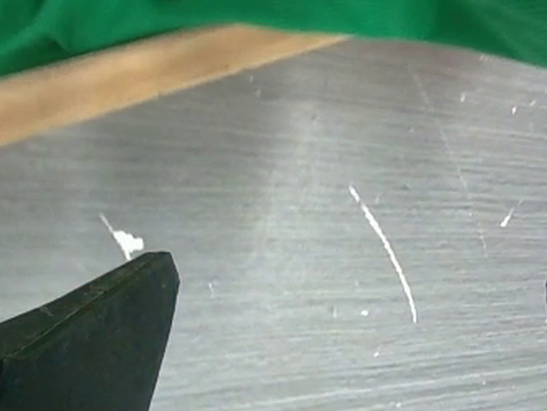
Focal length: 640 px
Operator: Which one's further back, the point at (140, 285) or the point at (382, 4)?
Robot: The point at (382, 4).
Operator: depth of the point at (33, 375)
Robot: Roughly 4 in.
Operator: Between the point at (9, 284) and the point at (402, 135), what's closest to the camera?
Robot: The point at (9, 284).
